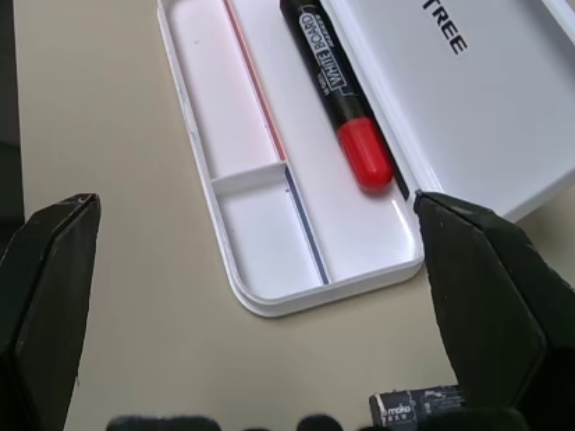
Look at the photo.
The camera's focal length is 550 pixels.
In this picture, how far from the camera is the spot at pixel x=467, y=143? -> 9.0 inches.
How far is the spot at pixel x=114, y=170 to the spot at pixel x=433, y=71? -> 6.0 inches.
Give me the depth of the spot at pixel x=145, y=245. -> 9.7 inches.
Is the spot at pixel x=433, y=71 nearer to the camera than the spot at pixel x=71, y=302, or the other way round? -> The spot at pixel x=71, y=302.
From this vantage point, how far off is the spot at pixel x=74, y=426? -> 8.4 inches.
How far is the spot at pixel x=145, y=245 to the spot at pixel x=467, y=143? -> 5.7 inches.
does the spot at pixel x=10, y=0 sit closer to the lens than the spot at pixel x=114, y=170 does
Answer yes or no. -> No.
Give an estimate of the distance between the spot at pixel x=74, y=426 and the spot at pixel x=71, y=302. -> 5.5 inches.
